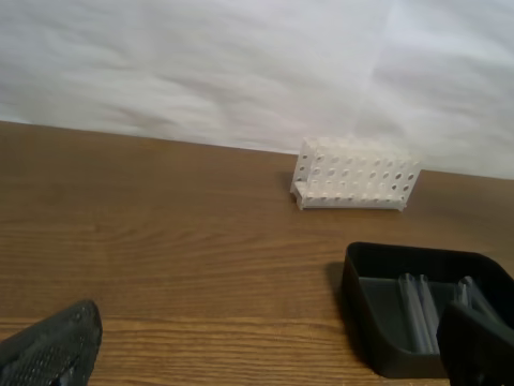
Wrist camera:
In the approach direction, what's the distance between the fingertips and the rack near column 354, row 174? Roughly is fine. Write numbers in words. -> Thirty-nine centimetres
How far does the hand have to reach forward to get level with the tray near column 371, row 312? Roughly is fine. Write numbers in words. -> Sixteen centimetres
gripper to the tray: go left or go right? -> Right
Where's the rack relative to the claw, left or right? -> Right
